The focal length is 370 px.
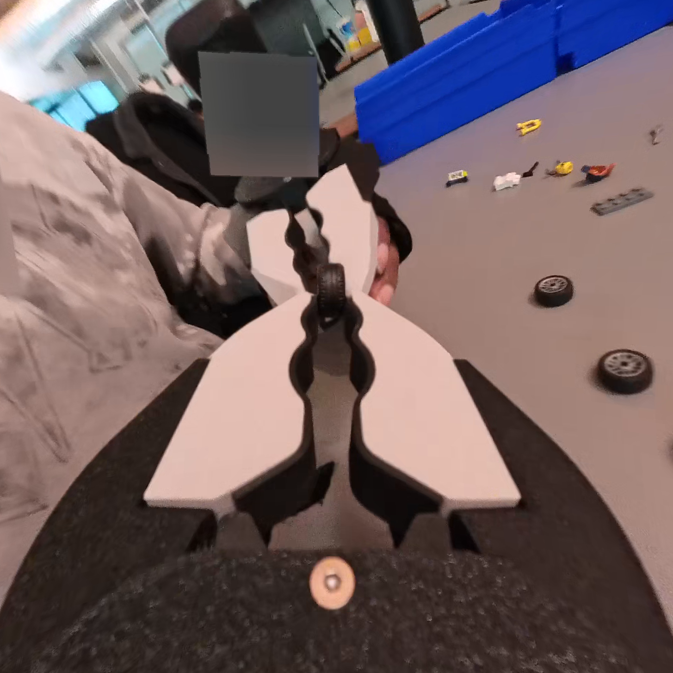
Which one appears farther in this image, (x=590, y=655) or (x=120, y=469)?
(x=120, y=469)

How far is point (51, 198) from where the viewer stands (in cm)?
25.9

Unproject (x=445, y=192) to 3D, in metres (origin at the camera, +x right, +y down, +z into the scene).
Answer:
(0.126, -0.168, 0.422)

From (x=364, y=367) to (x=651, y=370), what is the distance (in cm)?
15.3

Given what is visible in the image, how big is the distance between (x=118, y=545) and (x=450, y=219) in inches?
14.97

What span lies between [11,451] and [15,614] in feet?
0.58

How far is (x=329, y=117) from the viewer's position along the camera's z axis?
82.6 cm

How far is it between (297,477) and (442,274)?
271 mm

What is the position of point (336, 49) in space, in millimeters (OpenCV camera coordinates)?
(4, -2929, 3658)

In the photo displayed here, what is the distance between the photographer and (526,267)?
270 millimetres

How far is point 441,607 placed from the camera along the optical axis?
0.161 ft

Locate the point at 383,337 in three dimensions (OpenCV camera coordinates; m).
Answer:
(0.013, 0.000, 0.103)

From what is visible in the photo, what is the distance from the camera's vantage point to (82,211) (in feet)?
0.91

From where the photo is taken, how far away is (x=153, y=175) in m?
0.91

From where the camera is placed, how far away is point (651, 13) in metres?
0.46

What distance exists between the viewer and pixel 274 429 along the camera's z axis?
0.252ft

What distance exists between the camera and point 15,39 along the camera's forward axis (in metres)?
4.19

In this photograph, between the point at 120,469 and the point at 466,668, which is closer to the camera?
the point at 466,668

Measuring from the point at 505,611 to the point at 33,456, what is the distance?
22.5cm

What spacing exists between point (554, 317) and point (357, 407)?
196 millimetres
